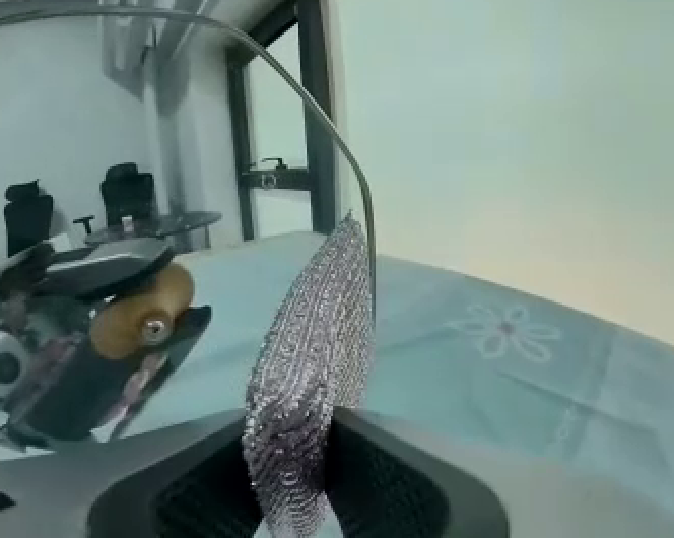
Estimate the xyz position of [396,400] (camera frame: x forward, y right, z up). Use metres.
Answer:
(0.296, 0.061, -0.132)

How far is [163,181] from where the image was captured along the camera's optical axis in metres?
2.291

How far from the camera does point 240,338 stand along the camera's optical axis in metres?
0.404

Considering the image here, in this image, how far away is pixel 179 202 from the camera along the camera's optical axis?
2.449 m

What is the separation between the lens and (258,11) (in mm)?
1256

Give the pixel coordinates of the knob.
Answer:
(145,317)

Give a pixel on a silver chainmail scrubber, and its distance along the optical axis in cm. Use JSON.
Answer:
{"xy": [313, 354], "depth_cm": 8.6}

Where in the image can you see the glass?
(82, 130)

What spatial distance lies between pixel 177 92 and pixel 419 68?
1935 mm

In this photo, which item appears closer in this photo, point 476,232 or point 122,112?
point 476,232

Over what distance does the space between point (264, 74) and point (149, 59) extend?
49.60 inches

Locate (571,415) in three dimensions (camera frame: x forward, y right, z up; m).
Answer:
(0.254, 0.233, -0.143)

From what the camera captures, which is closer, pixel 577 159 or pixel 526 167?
pixel 577 159

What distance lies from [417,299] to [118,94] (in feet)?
9.940

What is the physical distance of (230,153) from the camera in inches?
76.92

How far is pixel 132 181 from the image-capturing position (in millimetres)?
2273

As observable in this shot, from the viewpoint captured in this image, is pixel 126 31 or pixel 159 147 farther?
pixel 159 147

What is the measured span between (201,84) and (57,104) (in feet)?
4.891

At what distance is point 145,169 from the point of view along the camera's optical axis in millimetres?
2390

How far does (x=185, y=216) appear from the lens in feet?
5.814
